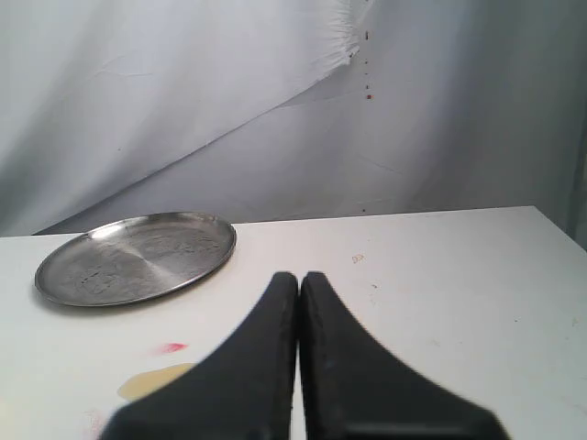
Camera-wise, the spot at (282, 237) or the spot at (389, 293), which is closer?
the spot at (389, 293)
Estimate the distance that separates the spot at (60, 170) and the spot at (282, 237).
55.3cm
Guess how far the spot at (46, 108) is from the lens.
88.8cm
